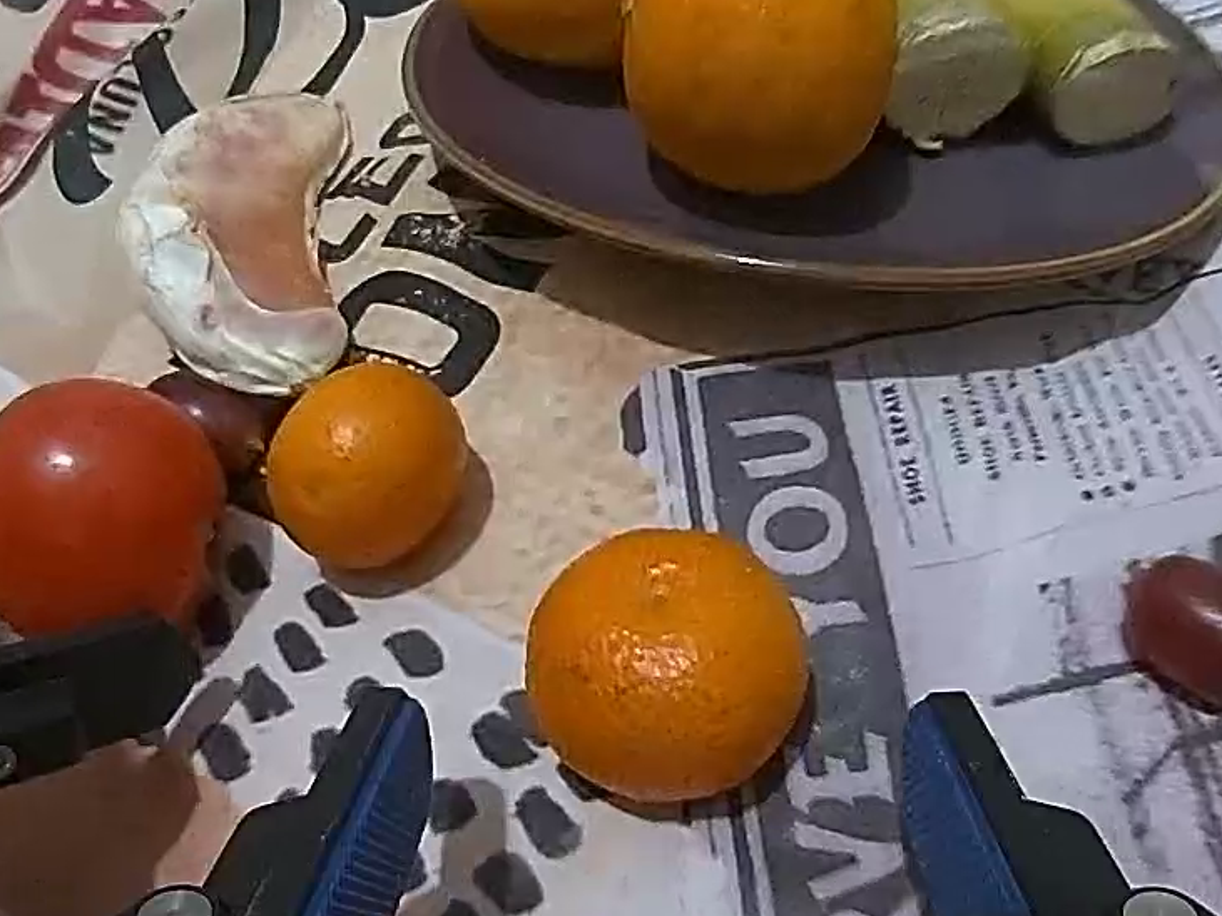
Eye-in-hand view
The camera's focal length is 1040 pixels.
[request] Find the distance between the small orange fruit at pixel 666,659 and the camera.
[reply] about 4.9 in
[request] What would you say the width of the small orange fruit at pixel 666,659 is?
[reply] about 1.4 in
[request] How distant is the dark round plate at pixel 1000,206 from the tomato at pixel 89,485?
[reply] about 6.7 in
